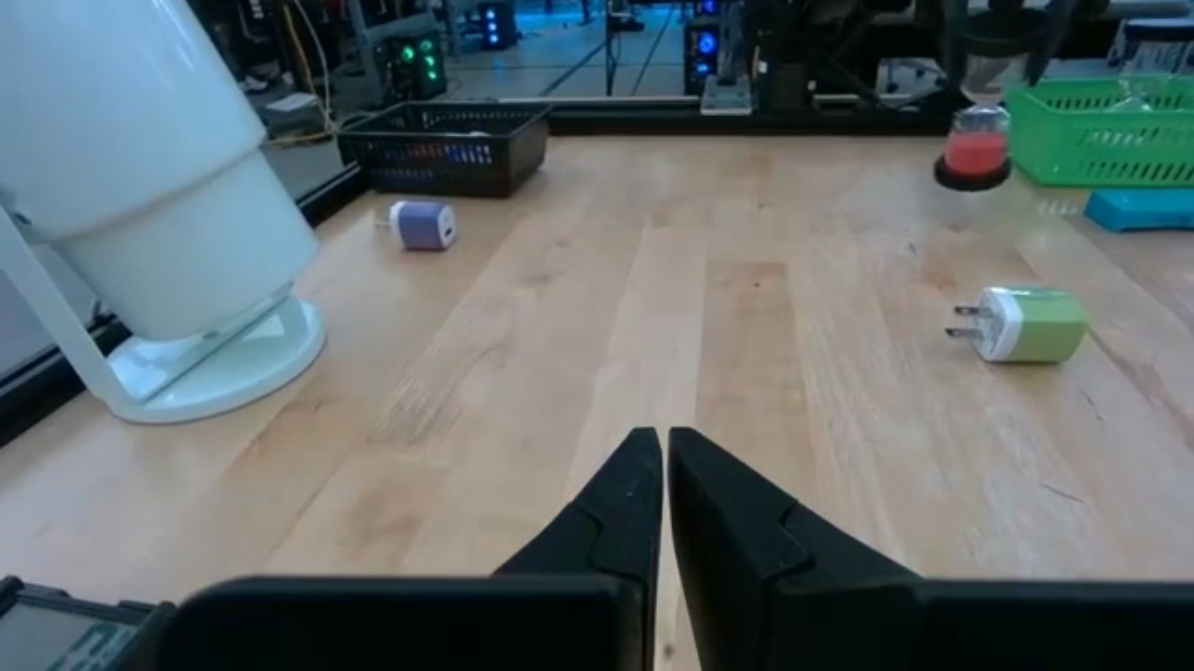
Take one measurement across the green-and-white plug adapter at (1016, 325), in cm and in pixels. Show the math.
Real size ≈ 3.3 cm
Edge pixels: (1016, 287), (1016, 362)
Size in pixels = 362 − 287 = 75 px
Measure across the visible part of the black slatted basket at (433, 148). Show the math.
Real size ≈ 16.8 cm
Edge pixels: (342, 150), (545, 150)
Size in pixels = 545 − 342 = 203 px
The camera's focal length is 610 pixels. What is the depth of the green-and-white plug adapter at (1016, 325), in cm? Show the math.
Distance from the camera = focal length × real size ÷ size in pixels = 610 × 3.3 ÷ 75 = 26.8 cm
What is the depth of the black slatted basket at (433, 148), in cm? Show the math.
Distance from the camera = focal length × real size ÷ size in pixels = 610 × 16.8 ÷ 203 = 50.5 cm
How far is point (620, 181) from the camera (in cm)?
50.3
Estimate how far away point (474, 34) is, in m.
4.281
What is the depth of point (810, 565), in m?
0.060
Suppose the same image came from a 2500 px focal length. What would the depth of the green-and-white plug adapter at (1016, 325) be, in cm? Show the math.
Distance from the camera = focal length × real size ÷ size in pixels = 2500 × 3.3 ÷ 75 = 110.0 cm
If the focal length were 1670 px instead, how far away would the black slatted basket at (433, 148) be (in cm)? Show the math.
Distance from the camera = focal length × real size ÷ size in pixels = 1670 × 16.8 ÷ 203 = 138.2 cm
